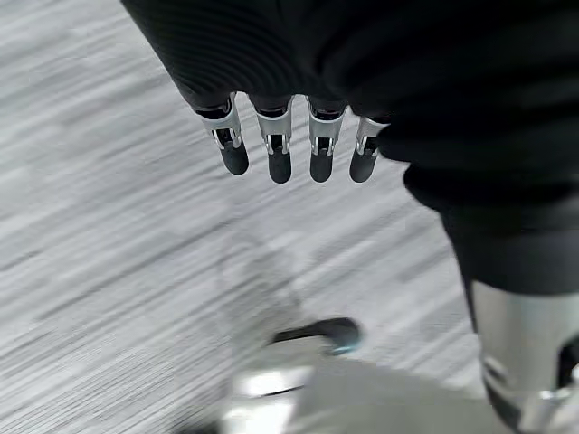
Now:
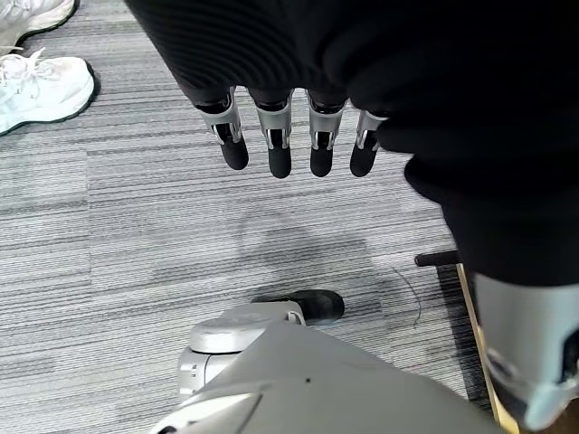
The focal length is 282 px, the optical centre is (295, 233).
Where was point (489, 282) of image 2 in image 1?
on the gripper
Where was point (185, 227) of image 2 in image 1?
[317, 223]
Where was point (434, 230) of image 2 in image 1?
hidden
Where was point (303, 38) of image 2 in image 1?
on the gripper
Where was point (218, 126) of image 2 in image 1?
on the gripper
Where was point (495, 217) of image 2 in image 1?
on the gripper
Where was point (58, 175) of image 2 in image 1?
[182, 207]
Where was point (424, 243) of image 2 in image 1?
hidden
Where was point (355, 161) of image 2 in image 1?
on the gripper
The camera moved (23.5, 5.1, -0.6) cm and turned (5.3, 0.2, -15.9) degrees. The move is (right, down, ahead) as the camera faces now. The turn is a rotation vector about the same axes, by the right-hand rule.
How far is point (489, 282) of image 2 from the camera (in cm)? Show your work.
Same point in image 1: it moves with the camera, so can't triangulate
Depth by eye ≈ 7.3 cm
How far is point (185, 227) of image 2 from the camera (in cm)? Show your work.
Same point in image 1: (317, 223)
Lens distortion: small
Without the rotation = (317, 223) rotated by (-5.3, -0.2, 15.9) degrees = (314, 255)
Parallax in x = 314 - 185 = 129 px
Pixels from centre = 314 - 295 = 19 px
Depth = (focal length · move right - pixels from centre · move ahead) / parallax = (282 · 23.5 - 19 · (-0.6)) / 129 = (6627 - (-11.4)) / 129 = 6638.4 / 129 = 51.5 cm
